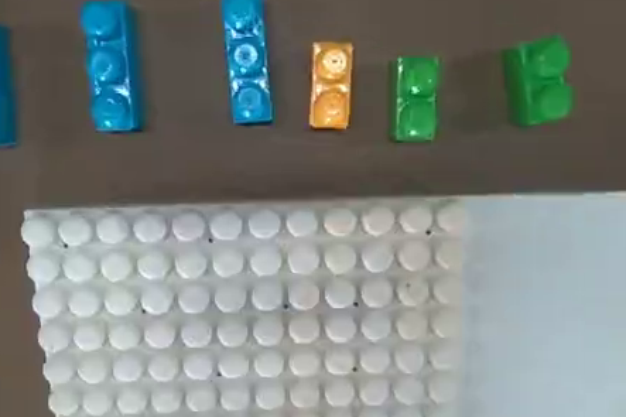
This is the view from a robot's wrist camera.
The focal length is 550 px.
**If the robot collected items in top-down order as shown in the photo, which of the orange block at (x=331, y=57) or the white baseplate would be collected later?
(A) the orange block (B) the white baseplate**
(B) the white baseplate

**Trimming a strip off just one side edge, which side, right or left, would you crop to cut out the white baseplate but keep the glossy bright blue plastic brick at (x=108, y=19)?
(A) right (B) left**
(A) right

**Drawing a vertical divider line midway between the orange block at (x=331, y=57) and the white baseplate, which side of it is the orange block at (x=331, y=57) on, left or right?
(A) right (B) left**
(A) right

**If you crop this photo a little at a time from the top edge, which of the orange block at (x=331, y=57) or the white baseplate gets cut off first?
(A) the orange block (B) the white baseplate**
(A) the orange block

**Horizontally speaking, is the glossy bright blue plastic brick at (x=108, y=19) between the orange block at (x=331, y=57) and the left edge of the image?
(A) yes (B) no**
(A) yes

